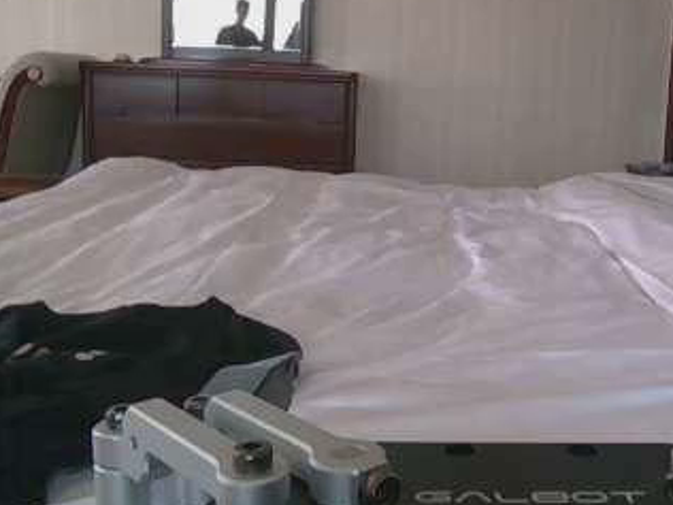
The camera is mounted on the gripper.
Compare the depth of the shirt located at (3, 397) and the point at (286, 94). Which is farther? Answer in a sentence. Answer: In terms of distance to the camera, between the shirt located at (3, 397) and the point at (286, 94) the larger belongs to the point at (286, 94).
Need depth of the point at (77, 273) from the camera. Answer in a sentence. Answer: Seen from the camera, the point at (77, 273) lies at a depth of 111.4 cm.
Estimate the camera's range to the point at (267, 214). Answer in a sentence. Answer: The point at (267, 214) sits 150.1 cm from the camera.
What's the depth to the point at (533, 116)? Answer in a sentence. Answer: Seen from the camera, the point at (533, 116) lies at a depth of 389.0 cm.
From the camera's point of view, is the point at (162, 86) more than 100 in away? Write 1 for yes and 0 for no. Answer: 1
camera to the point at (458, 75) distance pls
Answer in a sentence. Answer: Looking through the camera, the point at (458, 75) is about 386.3 cm away.
